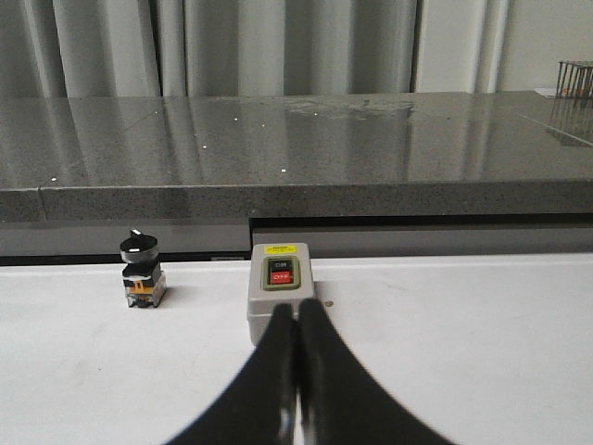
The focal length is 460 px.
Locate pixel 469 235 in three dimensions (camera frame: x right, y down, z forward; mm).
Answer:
(207, 27, 539)

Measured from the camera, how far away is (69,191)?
0.493m

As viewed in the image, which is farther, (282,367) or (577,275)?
(577,275)

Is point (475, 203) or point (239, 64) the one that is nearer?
point (475, 203)

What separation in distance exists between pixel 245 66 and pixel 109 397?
0.854 meters

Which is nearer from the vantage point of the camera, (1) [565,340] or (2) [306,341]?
(2) [306,341]

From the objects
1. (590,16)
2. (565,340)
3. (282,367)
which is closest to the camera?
(282,367)

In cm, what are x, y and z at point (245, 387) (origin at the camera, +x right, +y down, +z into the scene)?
(-0.8, 2.9, 7.6)

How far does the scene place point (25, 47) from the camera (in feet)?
3.337

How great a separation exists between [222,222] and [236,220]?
0.017m

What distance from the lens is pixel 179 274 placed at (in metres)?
0.511

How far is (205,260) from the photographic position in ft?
1.806

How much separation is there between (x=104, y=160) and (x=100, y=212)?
0.363 ft

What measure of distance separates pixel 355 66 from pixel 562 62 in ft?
1.404

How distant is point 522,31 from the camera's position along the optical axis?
3.318ft

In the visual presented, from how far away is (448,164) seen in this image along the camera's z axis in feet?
1.825

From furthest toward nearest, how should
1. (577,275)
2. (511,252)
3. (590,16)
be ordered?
(590,16), (511,252), (577,275)

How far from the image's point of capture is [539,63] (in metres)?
1.042

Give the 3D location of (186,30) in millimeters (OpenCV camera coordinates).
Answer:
(-226, -385, 974)

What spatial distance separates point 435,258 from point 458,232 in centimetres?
4.0

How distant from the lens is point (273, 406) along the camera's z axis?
0.070 meters

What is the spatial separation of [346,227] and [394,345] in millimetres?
170

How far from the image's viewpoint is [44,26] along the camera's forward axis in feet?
3.205
